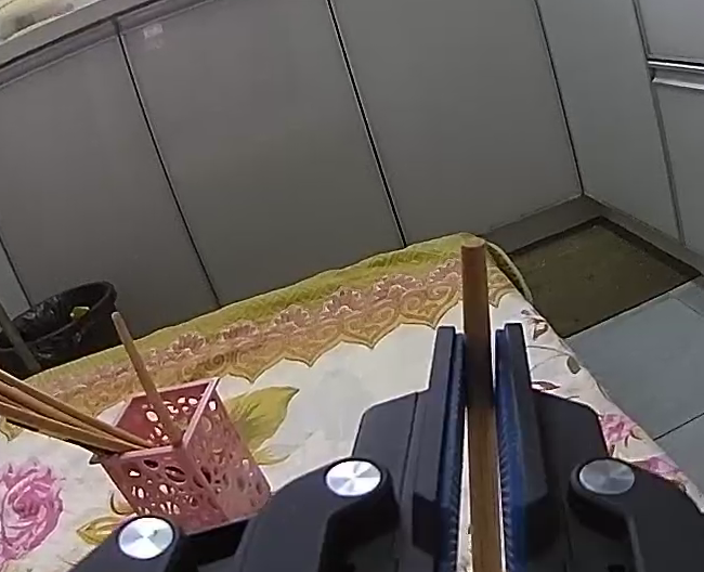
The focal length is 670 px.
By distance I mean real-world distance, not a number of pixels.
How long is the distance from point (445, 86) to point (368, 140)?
0.611 feet

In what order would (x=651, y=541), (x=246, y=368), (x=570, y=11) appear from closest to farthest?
(x=651, y=541), (x=246, y=368), (x=570, y=11)

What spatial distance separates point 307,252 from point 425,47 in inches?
18.59

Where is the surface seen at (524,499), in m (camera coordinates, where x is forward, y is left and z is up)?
(0.076, -0.020, -0.026)

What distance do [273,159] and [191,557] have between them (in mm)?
1241

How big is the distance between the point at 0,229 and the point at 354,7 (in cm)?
85.4

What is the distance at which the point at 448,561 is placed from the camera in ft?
0.232

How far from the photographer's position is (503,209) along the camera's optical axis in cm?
138.1

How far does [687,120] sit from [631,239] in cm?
47.3

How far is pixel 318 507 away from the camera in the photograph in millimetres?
75

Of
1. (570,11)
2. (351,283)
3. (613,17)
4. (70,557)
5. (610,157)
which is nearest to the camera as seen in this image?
(70,557)

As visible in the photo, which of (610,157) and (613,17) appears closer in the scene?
(613,17)

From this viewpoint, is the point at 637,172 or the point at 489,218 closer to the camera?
the point at 637,172

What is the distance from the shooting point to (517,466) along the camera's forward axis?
0.273 feet

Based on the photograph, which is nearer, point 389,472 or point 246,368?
point 389,472

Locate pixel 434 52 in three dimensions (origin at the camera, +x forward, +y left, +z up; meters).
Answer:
(1.237, -0.154, 0.452)

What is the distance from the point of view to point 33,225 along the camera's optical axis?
4.144 feet

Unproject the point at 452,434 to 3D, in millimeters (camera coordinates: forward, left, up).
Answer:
(89, -13, -21)

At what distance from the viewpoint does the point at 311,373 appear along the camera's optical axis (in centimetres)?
61.8

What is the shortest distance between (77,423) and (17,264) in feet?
3.428

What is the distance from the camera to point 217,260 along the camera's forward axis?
1.337 meters

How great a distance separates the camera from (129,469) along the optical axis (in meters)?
0.402

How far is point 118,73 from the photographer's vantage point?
118.0cm
